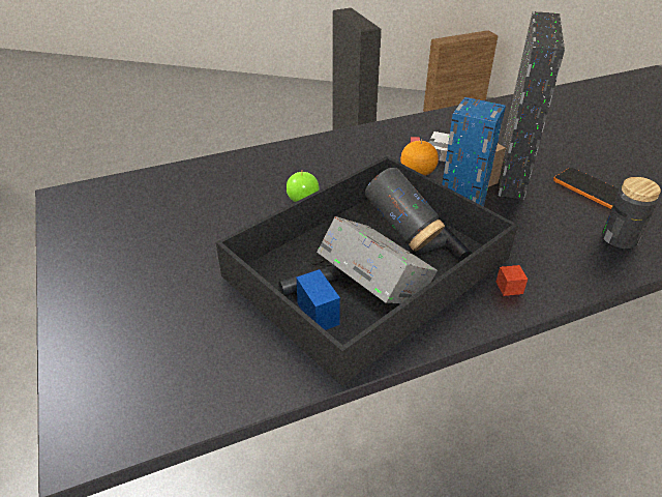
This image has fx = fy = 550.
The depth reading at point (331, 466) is 1.635 meters.
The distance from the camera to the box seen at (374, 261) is 0.821 meters.
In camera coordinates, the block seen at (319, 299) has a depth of 0.809 meters.
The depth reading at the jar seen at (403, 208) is 0.903 meters.
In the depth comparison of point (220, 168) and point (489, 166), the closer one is point (489, 166).
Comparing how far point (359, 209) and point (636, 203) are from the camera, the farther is point (359, 209).
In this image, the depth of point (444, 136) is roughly 1.250 meters.
